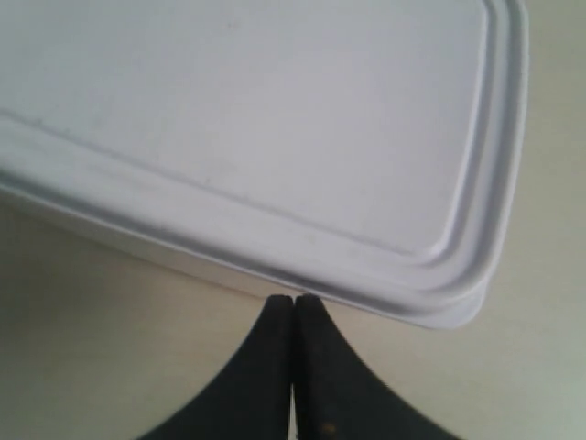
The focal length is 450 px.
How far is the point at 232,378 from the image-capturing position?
3.03 inches

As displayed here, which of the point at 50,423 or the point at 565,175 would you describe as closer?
the point at 50,423

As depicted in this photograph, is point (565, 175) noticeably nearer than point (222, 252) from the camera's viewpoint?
No

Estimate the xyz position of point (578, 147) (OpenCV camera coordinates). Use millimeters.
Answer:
(138, -27, 220)

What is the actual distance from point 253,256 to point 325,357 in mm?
64

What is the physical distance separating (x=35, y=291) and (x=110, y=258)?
26 millimetres

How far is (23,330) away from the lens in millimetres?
151

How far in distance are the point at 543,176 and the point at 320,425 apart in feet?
0.62

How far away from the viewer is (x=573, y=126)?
223 mm

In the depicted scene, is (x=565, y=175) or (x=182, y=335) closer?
(x=182, y=335)

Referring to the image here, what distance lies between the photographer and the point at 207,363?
0.16 m

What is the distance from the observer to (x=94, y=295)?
0.522ft

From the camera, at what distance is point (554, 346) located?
182mm

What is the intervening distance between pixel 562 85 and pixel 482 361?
0.15 m

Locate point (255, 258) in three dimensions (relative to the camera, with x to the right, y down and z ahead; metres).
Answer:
(-0.011, 0.018, 0.145)

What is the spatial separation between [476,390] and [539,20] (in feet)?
0.64

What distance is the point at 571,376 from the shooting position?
179mm

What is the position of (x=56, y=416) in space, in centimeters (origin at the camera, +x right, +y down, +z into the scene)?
(-7.5, 6.8, 14.5)

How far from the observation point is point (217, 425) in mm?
62

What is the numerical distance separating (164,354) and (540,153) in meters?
0.19

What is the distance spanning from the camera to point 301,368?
9.1 centimetres
